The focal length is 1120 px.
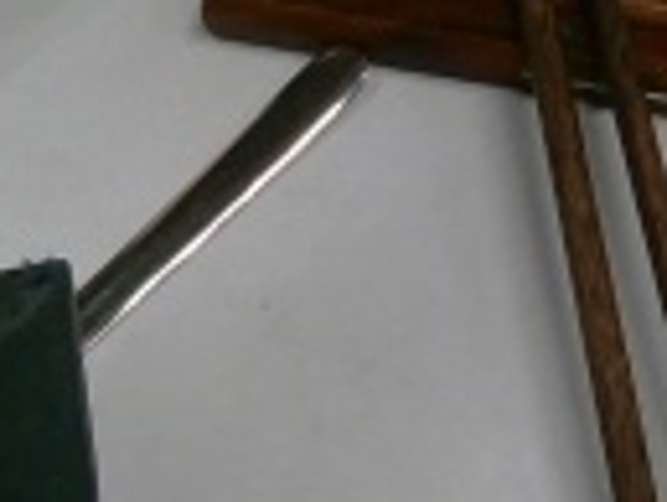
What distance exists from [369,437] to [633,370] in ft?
0.128

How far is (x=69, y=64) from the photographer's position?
20.0 centimetres

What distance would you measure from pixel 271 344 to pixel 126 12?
78 millimetres

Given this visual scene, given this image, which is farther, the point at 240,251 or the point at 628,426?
the point at 240,251

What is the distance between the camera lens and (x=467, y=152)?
18.5 cm

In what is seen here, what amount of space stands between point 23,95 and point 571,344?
0.326ft

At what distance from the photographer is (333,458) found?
15.0 centimetres

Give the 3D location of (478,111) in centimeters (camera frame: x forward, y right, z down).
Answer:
(19.1, 2.5, -2.4)

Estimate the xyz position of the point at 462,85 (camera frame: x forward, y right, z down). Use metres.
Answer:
(0.196, 0.023, -0.029)

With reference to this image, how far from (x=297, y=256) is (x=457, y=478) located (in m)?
0.044

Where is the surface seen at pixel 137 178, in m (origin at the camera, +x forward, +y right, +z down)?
(0.182, -0.030, -0.011)

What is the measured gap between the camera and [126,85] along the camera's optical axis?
0.645 feet

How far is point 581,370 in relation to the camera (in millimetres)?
157

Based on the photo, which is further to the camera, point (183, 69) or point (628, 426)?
point (183, 69)

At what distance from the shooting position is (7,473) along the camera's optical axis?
0.082m

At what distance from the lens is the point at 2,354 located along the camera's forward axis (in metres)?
0.080

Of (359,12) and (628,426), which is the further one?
(359,12)

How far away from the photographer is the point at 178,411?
15.5 cm

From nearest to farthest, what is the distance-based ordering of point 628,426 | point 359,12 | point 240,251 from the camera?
point 628,426 → point 240,251 → point 359,12

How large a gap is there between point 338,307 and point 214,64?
0.187ft

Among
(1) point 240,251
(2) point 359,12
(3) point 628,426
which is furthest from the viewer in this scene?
(2) point 359,12

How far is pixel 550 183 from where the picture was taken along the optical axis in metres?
0.180
